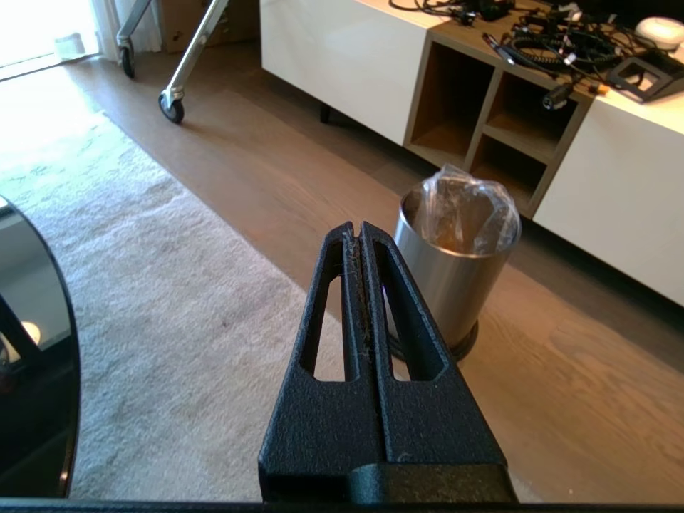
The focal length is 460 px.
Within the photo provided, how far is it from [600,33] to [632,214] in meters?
0.417

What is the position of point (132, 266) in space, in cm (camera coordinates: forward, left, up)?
(103.1, 47.6, -2.5)

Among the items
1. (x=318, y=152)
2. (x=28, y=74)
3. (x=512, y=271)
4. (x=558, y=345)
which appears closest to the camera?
(x=558, y=345)

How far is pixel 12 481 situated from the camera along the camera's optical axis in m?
0.329

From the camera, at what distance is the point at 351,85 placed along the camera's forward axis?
1.290 m

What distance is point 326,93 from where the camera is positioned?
54.39 inches

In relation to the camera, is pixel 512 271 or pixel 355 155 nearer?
pixel 512 271

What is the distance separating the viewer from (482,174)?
114.7cm

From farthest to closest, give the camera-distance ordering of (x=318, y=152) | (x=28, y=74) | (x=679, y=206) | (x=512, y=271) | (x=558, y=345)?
(x=28, y=74), (x=318, y=152), (x=512, y=271), (x=558, y=345), (x=679, y=206)

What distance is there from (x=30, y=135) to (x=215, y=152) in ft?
1.849

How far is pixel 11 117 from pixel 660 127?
169.4 cm

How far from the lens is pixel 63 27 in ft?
5.529

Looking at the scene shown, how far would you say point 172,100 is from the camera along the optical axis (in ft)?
4.662

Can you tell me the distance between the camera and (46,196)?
1170mm

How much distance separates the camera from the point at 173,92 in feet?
4.632

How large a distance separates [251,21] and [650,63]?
1528mm

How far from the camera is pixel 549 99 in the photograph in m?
0.856

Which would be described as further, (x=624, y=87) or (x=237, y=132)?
(x=237, y=132)

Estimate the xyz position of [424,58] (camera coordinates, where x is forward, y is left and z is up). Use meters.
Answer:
(1.075, -0.185, 0.449)

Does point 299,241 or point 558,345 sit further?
point 299,241

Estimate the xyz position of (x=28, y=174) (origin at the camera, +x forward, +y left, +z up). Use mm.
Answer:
(1223, 856, 224)

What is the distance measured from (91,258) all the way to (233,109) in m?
0.728

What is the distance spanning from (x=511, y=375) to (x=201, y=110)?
47.94 inches
